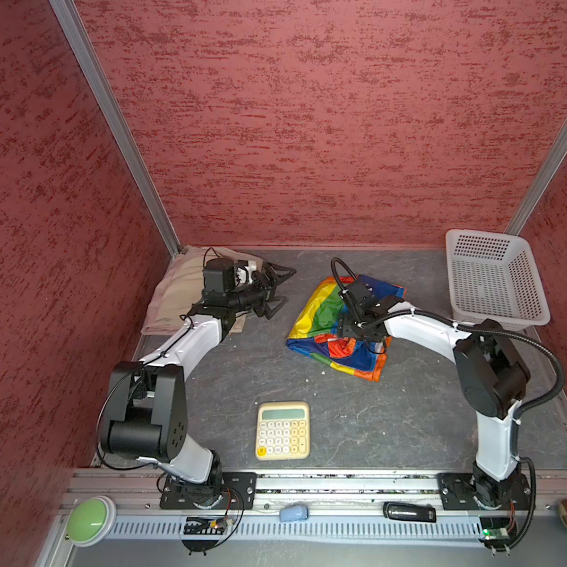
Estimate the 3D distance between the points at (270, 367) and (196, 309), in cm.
34.3
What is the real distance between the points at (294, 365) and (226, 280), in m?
0.356
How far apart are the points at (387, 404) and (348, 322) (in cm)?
23.3
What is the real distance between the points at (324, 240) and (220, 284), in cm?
63.3
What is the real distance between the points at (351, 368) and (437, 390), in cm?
23.4
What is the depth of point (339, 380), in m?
0.925
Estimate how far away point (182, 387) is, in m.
0.480
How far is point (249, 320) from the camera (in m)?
1.047
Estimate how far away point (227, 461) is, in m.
0.794
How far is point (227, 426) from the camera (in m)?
0.844
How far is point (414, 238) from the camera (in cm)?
124.9
